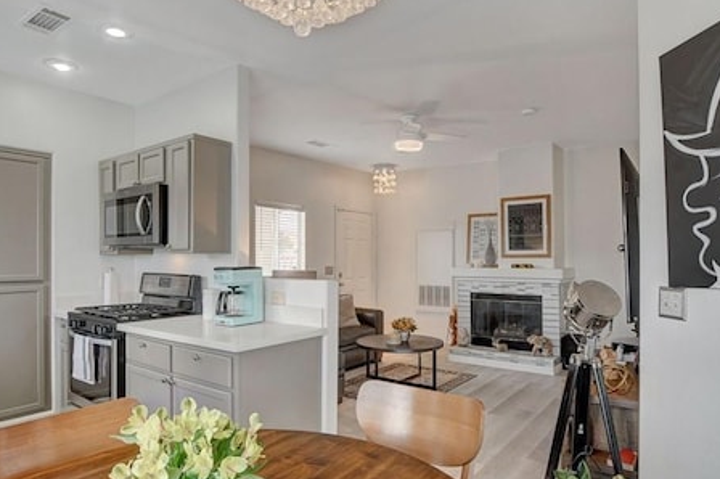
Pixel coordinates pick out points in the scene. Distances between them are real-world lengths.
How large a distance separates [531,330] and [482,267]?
1039 mm

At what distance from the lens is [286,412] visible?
249 centimetres

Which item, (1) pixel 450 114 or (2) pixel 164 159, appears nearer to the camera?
(2) pixel 164 159

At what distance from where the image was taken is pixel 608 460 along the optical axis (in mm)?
2718

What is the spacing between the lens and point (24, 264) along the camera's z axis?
3.46 metres

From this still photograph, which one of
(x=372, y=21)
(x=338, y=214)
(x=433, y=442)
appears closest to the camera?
(x=433, y=442)

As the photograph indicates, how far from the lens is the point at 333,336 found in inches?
109

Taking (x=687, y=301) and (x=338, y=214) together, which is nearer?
(x=687, y=301)

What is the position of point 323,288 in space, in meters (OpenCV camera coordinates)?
(-0.22, 0.30, 2.75)

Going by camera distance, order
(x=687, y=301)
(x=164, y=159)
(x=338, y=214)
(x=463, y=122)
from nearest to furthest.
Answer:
1. (x=687, y=301)
2. (x=164, y=159)
3. (x=463, y=122)
4. (x=338, y=214)

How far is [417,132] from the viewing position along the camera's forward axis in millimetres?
4550

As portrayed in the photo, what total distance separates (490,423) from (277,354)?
2144 millimetres

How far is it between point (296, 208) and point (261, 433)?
5014 mm

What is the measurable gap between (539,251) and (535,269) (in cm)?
24

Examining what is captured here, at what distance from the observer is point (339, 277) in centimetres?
689

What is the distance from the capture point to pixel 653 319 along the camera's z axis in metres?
1.87

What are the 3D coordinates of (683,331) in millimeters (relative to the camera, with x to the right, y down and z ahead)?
(1236, 355, 1724)

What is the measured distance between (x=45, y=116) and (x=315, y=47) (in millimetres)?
2317

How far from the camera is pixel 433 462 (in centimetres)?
143

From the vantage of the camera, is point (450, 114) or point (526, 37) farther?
point (450, 114)

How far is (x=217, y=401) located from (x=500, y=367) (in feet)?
13.7

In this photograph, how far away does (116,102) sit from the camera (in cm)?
405

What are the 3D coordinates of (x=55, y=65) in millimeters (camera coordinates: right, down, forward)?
(-2201, -1254, 3296)
